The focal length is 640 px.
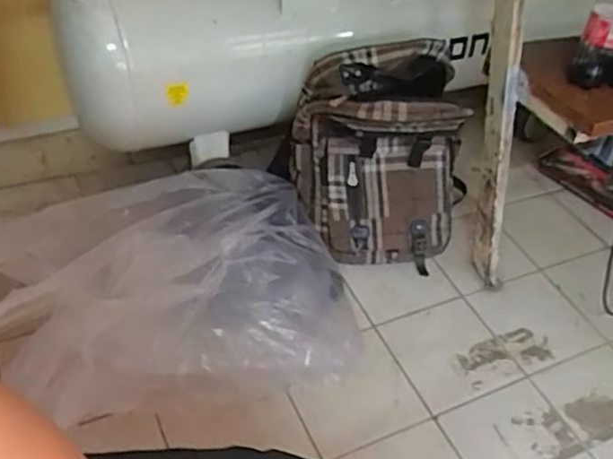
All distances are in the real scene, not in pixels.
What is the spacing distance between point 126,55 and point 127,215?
0.854 ft

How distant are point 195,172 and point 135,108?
0.143m

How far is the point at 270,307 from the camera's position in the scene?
0.982m

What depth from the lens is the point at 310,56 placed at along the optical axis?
113.4 cm

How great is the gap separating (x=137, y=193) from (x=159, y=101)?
157 millimetres

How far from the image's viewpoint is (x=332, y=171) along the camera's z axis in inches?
45.87

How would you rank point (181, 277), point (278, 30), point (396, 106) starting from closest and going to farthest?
1. point (181, 277)
2. point (396, 106)
3. point (278, 30)

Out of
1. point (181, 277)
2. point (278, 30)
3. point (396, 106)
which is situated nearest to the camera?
point (181, 277)

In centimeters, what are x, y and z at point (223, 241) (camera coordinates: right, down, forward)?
(-12.7, 1.9, 99.2)

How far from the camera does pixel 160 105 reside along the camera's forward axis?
1070 millimetres

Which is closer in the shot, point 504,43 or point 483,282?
point 504,43

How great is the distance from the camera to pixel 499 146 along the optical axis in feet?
3.538

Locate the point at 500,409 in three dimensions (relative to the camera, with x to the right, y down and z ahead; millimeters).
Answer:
(313, 291, 1014)

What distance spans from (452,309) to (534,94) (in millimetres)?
411

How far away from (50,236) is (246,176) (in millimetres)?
355

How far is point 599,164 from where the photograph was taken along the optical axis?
1.452 meters

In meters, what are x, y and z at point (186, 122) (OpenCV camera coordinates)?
(-0.207, -0.185, 1.115)

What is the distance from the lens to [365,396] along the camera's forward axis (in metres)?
1.024

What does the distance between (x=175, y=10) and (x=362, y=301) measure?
1.922 ft

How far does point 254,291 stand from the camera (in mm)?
987

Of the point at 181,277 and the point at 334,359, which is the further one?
the point at 334,359

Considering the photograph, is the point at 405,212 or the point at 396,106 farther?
the point at 405,212

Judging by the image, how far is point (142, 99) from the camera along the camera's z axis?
3.489 feet
